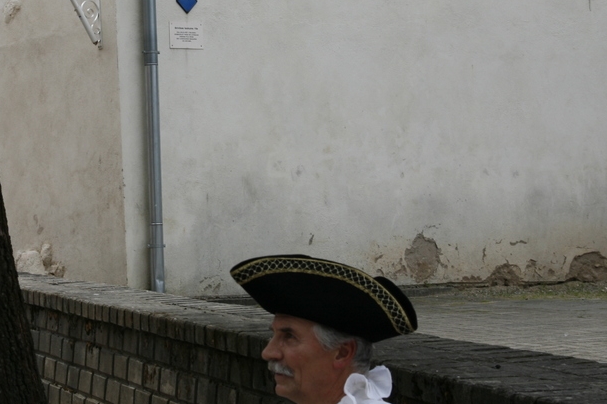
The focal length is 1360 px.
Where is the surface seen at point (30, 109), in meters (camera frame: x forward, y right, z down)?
(12.01, -2.45, -0.83)

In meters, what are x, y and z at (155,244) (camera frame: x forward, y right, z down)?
(10.93, -1.20, 0.35)

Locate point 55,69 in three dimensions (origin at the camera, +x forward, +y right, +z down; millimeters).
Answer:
(11647, -2156, -1153)

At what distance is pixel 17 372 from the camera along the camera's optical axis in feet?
15.5

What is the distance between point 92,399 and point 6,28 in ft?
18.1

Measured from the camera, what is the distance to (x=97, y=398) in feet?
25.4

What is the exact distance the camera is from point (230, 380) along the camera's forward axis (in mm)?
5856

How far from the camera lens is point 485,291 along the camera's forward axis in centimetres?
1291

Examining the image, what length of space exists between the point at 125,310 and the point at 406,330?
430cm

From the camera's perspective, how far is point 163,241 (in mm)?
10958

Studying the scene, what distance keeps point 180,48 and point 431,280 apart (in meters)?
3.29

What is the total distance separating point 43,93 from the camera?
11835 millimetres

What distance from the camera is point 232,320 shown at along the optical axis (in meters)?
6.15

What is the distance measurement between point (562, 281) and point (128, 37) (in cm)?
517

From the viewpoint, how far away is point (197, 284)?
11.2 meters

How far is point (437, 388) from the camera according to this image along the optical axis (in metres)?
4.05
